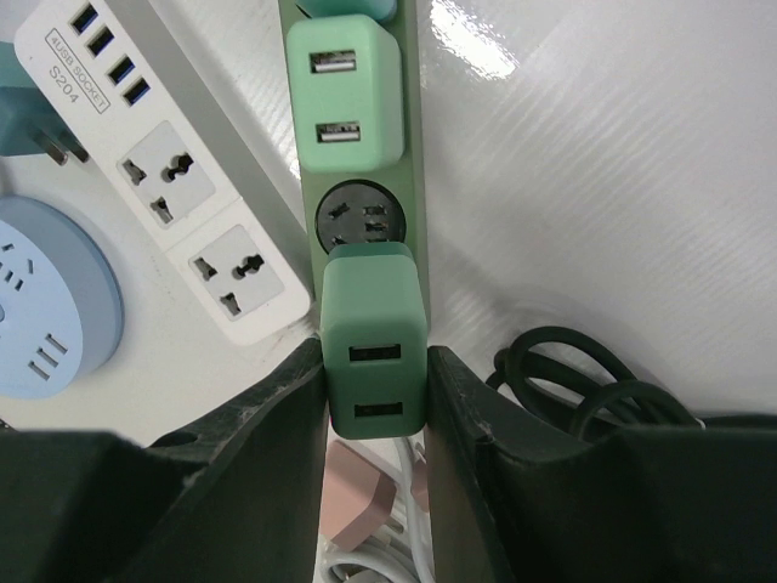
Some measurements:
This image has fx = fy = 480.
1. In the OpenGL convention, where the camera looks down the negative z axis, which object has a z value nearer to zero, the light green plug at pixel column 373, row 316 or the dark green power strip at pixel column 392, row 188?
The light green plug.
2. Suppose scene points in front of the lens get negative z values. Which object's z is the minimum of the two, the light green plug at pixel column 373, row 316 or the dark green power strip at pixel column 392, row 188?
The dark green power strip.
